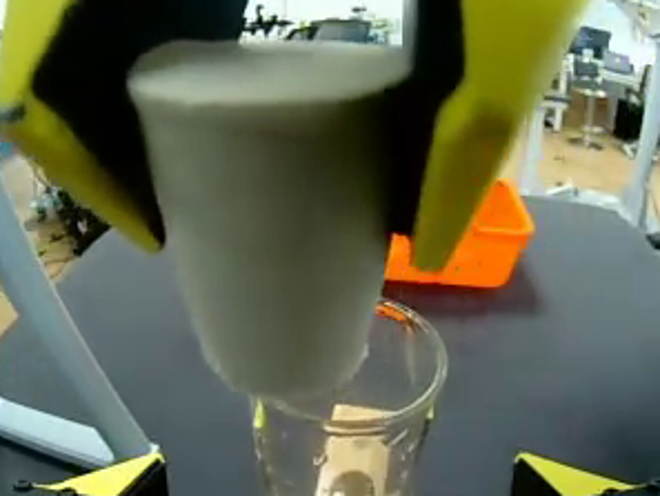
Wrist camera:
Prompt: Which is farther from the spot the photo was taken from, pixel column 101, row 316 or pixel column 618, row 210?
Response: Pixel column 618, row 210.

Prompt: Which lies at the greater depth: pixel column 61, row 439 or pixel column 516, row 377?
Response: Pixel column 516, row 377.

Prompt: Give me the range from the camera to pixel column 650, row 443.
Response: ~255 millimetres.

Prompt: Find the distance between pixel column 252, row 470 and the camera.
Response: ~259 millimetres.

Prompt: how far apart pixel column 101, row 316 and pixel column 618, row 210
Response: ~2490 millimetres.

